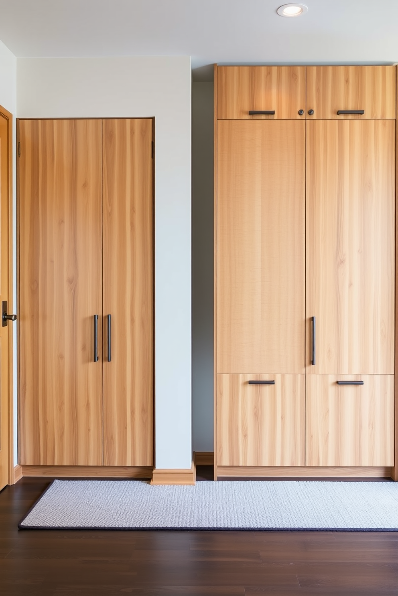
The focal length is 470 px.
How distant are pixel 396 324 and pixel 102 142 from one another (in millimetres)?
2191

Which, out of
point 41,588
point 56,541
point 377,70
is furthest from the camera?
point 377,70

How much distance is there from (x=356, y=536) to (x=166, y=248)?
1914 millimetres

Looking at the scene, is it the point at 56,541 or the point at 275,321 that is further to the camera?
the point at 275,321

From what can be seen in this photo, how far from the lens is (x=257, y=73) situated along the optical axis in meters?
2.99

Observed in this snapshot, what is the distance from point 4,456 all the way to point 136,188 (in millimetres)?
1851

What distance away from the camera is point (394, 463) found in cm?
304

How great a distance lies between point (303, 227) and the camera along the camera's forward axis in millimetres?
3002

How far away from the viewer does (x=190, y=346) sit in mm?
3016

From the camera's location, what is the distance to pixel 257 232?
3.00 m

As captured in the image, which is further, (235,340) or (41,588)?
(235,340)

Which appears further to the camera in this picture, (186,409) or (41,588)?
(186,409)

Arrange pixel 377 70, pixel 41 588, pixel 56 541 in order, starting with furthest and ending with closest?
pixel 377 70
pixel 56 541
pixel 41 588

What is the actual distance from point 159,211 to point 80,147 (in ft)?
2.10

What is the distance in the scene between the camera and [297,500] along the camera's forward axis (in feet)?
8.98

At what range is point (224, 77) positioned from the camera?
2992 millimetres

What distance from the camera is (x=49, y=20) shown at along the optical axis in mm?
2540

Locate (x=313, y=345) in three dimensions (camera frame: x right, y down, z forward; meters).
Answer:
(0.73, 0.30, 3.02)

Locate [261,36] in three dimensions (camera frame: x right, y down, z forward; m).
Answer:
(0.36, -1.50, 2.72)

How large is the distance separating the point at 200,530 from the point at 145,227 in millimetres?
1773

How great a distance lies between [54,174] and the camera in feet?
9.91

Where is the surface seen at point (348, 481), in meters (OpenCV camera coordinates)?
(0.95, 1.18, 3.03)

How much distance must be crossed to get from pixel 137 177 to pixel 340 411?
6.46ft
